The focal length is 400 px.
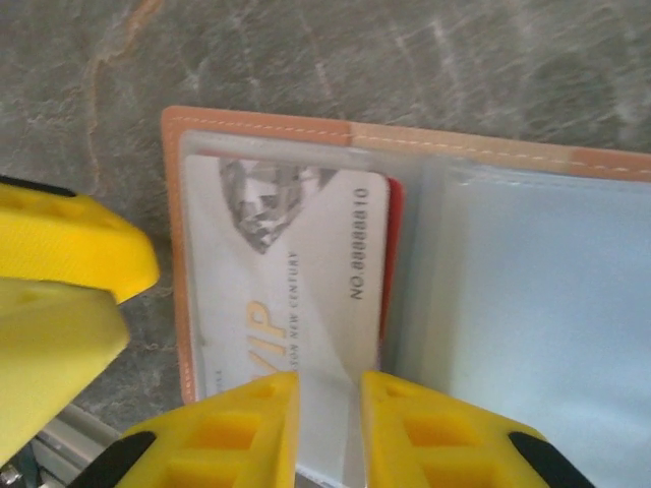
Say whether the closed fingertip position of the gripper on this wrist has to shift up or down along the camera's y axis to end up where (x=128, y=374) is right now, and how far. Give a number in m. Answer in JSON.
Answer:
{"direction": "down", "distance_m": 0.025}

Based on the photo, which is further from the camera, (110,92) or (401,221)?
(110,92)

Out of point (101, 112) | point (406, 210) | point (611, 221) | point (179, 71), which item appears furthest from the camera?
point (101, 112)

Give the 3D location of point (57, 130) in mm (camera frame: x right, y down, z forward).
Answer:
(-105, -42, 152)

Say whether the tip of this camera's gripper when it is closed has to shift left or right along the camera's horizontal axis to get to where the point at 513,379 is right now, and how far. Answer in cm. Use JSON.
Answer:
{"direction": "right", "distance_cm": 3.9}

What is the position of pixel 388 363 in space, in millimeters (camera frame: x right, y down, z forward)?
(15, 31, 101)

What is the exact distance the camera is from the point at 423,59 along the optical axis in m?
0.079

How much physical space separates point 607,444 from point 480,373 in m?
0.026

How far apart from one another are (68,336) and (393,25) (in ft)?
0.294

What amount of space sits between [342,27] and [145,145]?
0.077 metres

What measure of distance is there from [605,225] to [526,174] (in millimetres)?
16

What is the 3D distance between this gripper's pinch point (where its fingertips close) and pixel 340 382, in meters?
0.007

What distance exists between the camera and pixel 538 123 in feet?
0.235

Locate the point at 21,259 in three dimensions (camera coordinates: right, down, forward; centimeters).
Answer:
(-8.4, 0.5, 10.7)

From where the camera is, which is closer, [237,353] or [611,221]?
[611,221]

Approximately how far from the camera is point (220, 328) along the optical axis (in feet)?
0.387

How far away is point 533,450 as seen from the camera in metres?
0.059

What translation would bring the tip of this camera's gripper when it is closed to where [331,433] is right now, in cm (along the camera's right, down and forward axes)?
(0.0, 1.7, 1.3)

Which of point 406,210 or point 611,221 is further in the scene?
point 406,210

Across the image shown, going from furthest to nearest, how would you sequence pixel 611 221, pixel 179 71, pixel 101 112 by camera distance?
pixel 101 112, pixel 179 71, pixel 611 221

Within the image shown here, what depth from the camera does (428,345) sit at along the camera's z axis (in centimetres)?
9.4

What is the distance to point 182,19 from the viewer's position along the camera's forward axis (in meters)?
0.106

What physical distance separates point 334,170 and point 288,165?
0.013m

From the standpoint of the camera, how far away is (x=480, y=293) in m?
0.083

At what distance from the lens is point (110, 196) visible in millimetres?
146

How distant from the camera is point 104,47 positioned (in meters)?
0.125

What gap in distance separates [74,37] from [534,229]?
0.494ft
